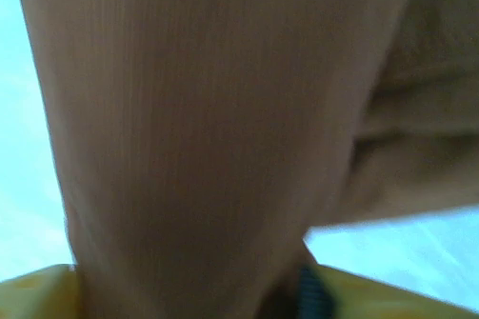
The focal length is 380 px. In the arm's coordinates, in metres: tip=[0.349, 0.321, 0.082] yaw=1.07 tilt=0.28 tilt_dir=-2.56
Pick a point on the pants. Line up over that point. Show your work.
Pants: pixel (196, 100)
Where the gripper would land: (189, 283)
Error right in the picture: about 0.003 m
Error up in the picture: about 0.048 m
Picture right, in the arm's axes = (cos(yaw), sin(yaw)) = (cos(1.07), sin(1.07)) = (0.480, 0.877)
Picture up, in the arm's axes = (-sin(yaw), cos(yaw)) = (-0.877, 0.480)
Move = error right * picture right + error up * picture up = 0.003 * (0.480, 0.877) + 0.048 * (-0.877, 0.480) = (-0.041, 0.026) m
Target = tip + move = (0.349, 0.321) + (-0.041, 0.026) = (0.308, 0.347) m
Distance to move = sqrt((-0.041)^2 + 0.026^2) = 0.049 m
Lined up before the move (within 0.02 m)? 0.049 >= 0.02, so no
